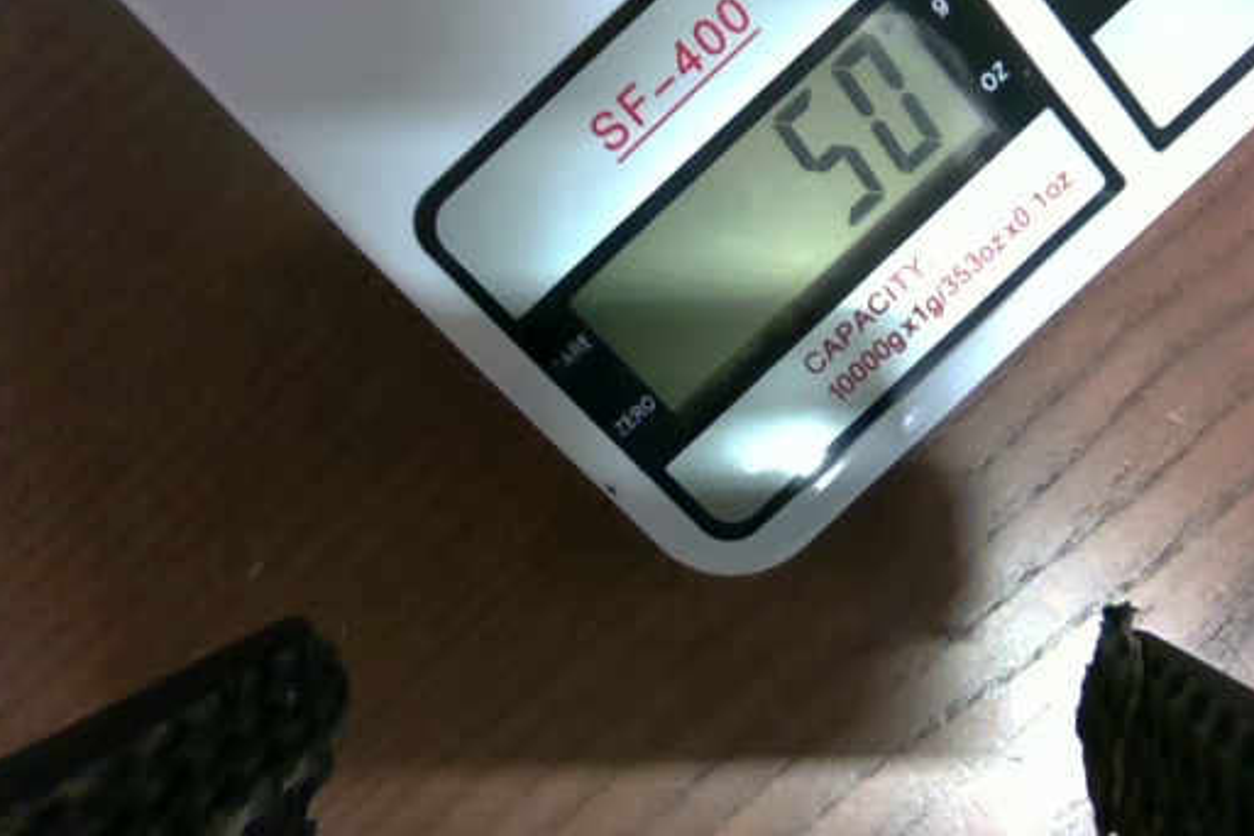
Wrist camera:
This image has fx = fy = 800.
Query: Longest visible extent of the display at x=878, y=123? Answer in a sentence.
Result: Measured end to end, the display at x=878, y=123 is approximately 5.1 cm.
